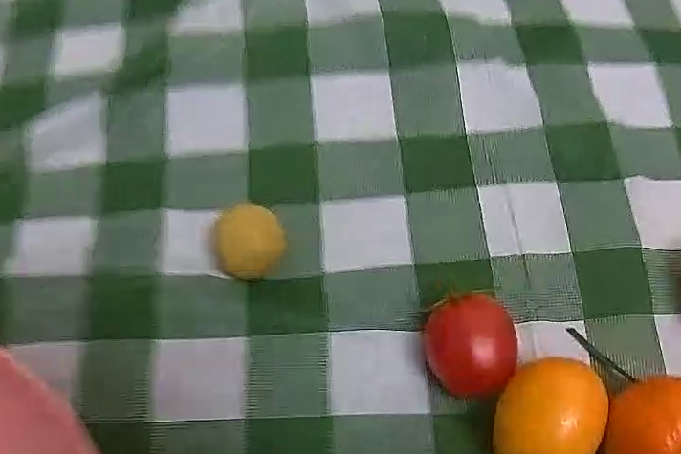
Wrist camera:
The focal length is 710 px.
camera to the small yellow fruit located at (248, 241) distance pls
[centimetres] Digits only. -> 25.5
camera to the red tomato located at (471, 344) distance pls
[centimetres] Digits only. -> 22.7
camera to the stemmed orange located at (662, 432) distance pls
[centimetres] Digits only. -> 20.2
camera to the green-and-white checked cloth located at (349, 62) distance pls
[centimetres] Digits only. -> 29.6
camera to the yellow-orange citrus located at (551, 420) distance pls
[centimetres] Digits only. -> 20.8
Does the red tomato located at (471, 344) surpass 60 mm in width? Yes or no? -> no
